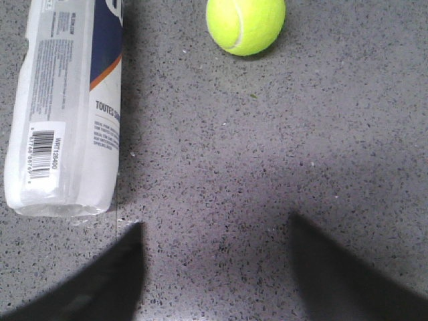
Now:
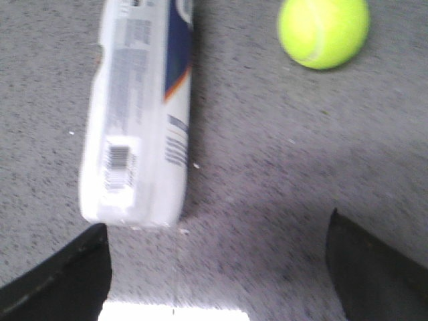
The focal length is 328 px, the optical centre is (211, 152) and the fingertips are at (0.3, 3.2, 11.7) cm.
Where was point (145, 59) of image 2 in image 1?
[70, 48]
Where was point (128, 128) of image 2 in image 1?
[53, 113]
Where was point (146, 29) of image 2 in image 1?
[71, 20]
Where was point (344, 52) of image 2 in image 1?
[264, 37]
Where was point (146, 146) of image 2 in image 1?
[71, 130]
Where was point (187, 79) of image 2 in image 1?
[118, 69]
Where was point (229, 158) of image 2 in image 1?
[165, 144]
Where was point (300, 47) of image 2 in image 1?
[225, 34]
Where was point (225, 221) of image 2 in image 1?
[163, 203]
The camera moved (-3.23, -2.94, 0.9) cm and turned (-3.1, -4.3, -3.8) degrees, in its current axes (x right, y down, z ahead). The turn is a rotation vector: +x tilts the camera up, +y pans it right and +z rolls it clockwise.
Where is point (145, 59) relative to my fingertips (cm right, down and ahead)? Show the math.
Match in image 1: (70, 48)
Lens distortion: small
Corrected for the turn = (70, 48) rotated by (3.1, 4.3, 3.8) degrees = (104, 23)
Shift in x = 104 - 145 = -41 px
Pixels from centre = 104 - 211 = -107 px
Depth = (focal length × move right - pixels from centre × move ahead) / shift = (328 × (-3.23) - (-107) × 0.9) / (-41) = (-1059.44 - (-96.3)) / (-41) = -963.14 / (-41) = 23.5 cm
Right of the camera = (x - centre x) × depth / focal length = (145 - 211) × 23.5 / 328 = -4.7 cm
Down from the camera = (y - centre y) × depth / focal length = (59 - 152) × 23.5 / 328 = -6.7 cm
Offset = (right, down, depth) - fingertips = (-4.7, -6.7, 23.5) - (0.3, 3.2, 11.7) = (-5.0, -9.9, 11.8) cm
Is that point where the fingertips would close? no
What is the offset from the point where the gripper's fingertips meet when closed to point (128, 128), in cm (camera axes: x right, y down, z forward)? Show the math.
Match in image 1: (53, 113)
Lens distortion: small
Corrected for the turn = (53, 113) rotated by (3.1, 4.3, 3.8) degrees = (85, 87)
Shift in x = 85 - 128 = -43 px
Pixels from centre = 85 - 211 = -126 px
Depth = (focal length × move right - pixels from centre × move ahead) / shift = (328 × (-3.23) - (-126) × 0.9) / (-43) = (-1059.44 - (-113.4)) / (-43) = -946.04 / (-43) = 22.0 cm
Right of the camera = (x - centre x) × depth / focal length = (128 - 211) × 22.0 / 328 = -5.6 cm
Down from the camera = (y - centre y) × depth / focal length = (128 - 152) × 22.0 / 328 = -1.6 cm
Offset = (right, down, depth) - fingertips = (-5.6, -1.6, 22.0) - (0.3, 3.2, 11.7) = (-5.9, -4.8, 10.3) cm
Is that point where the fingertips would close? no
